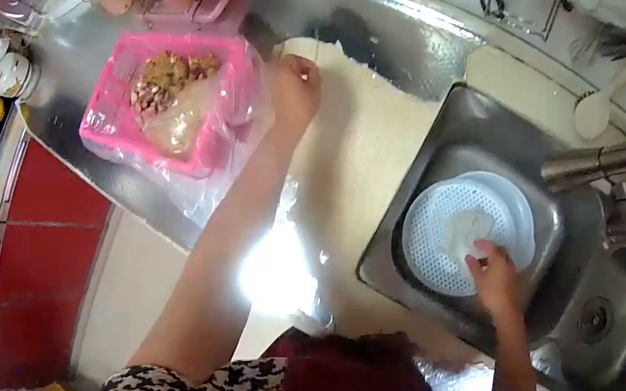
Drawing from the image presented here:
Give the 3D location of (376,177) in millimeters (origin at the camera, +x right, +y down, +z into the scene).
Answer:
(99, -29, 541)

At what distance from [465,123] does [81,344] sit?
77.36 inches

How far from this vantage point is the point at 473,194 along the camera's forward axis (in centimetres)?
65.3

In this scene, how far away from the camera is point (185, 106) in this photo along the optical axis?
51.6 centimetres

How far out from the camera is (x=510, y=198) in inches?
24.97

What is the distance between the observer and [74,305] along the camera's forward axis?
1.371m

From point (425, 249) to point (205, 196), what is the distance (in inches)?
16.89

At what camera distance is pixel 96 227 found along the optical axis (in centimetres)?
142.4

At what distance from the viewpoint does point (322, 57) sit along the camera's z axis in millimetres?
578

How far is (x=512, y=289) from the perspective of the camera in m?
0.436

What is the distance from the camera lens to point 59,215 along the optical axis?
1.258m

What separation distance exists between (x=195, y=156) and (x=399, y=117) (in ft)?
1.053

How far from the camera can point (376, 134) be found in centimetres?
54.7

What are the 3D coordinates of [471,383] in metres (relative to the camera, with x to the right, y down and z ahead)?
(0.258, 0.294, 0.459)

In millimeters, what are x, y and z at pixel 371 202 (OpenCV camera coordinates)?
(90, 9, 536)

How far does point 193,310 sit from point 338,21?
0.599 meters

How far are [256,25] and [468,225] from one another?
0.637 metres

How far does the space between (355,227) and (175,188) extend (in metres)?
0.317
